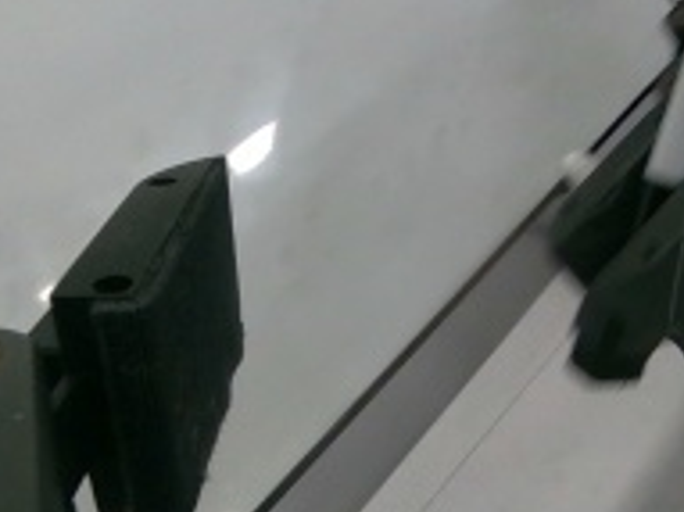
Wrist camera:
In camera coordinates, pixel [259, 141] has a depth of 22.9 centimeters.
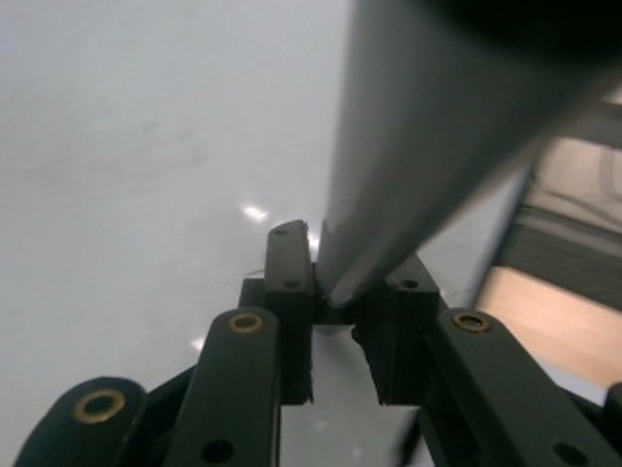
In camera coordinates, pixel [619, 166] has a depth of 156.0 centimeters.
